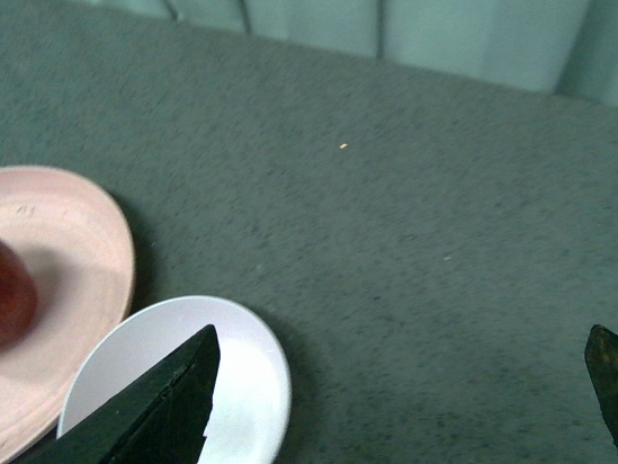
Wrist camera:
Would the test x < width / 2 evaluate to true for the apple near column 15, row 284?
yes

From which side should air be blown at the apple near column 15, row 284 to move it toward the photo's middle, left or right?
left

